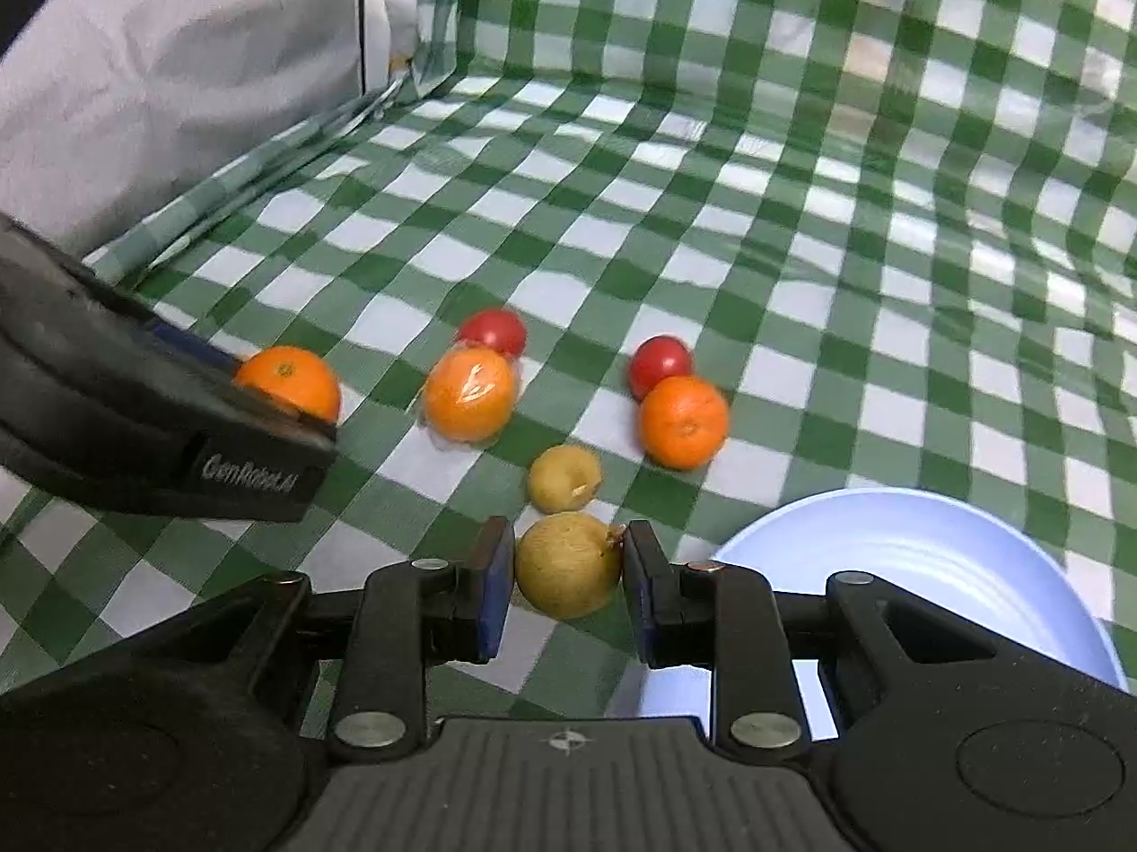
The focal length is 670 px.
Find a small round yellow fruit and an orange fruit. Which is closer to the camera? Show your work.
Small round yellow fruit: pixel (567, 555), depth ~ 13.4 cm
Orange fruit: pixel (682, 413), depth ~ 26.9 cm
Compare the depths: 13.4 < 26.9
Closer to the camera: small round yellow fruit
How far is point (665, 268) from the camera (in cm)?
36.7
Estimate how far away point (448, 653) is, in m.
0.095
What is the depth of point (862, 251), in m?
0.392
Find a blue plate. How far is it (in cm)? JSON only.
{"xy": [936, 547], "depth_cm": 23.8}
